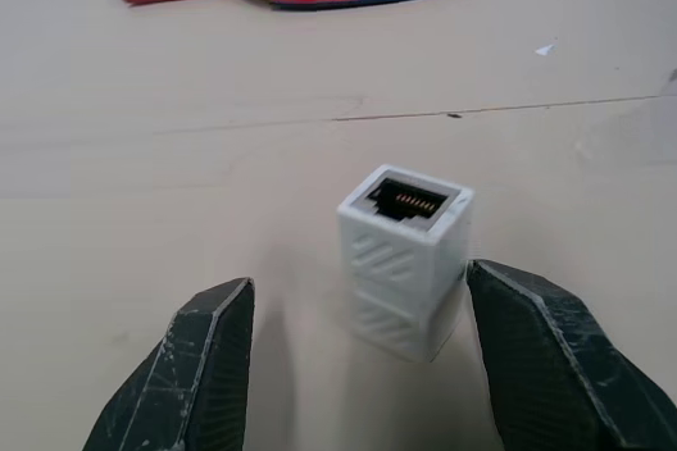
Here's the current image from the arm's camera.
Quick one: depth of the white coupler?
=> Maybe 0.090 metres.
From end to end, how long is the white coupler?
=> Maybe 0.037 metres.
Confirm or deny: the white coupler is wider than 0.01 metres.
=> yes
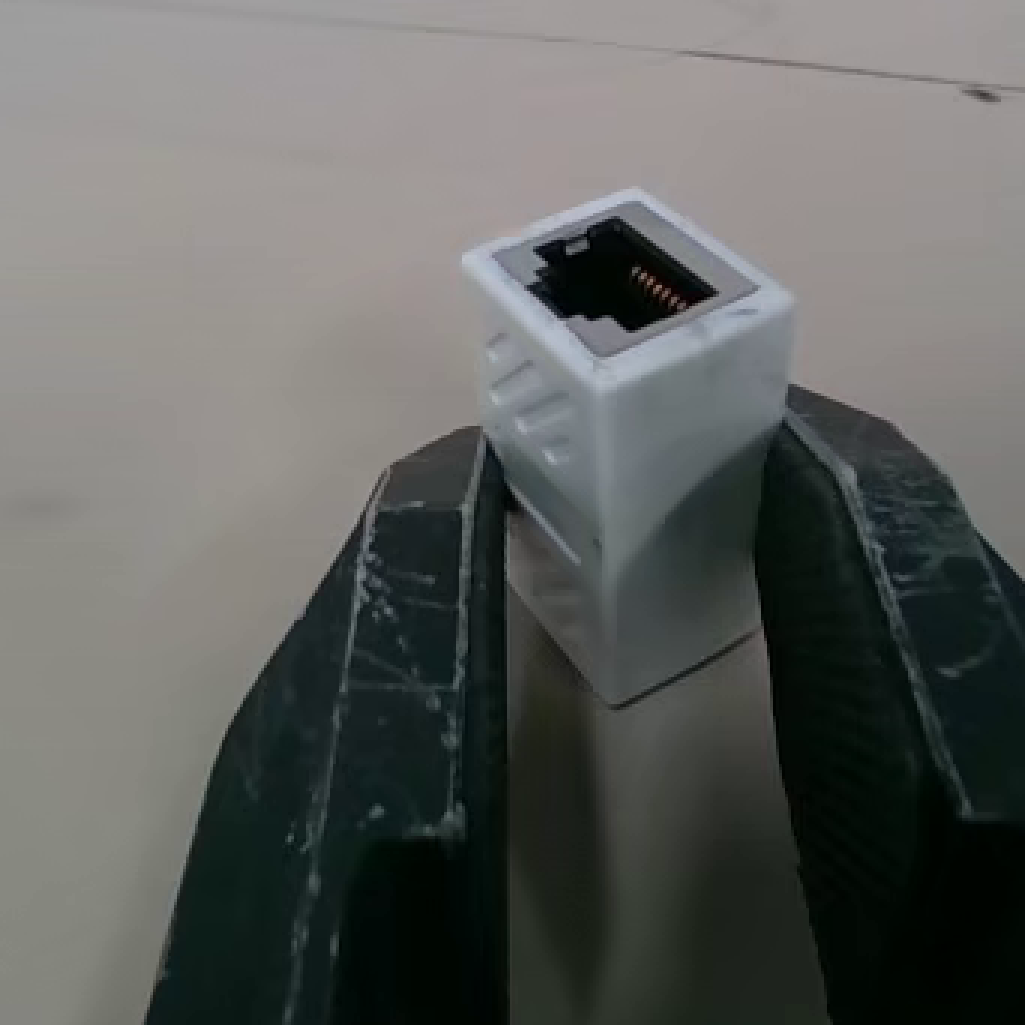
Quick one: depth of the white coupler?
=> Maybe 0.081 metres.
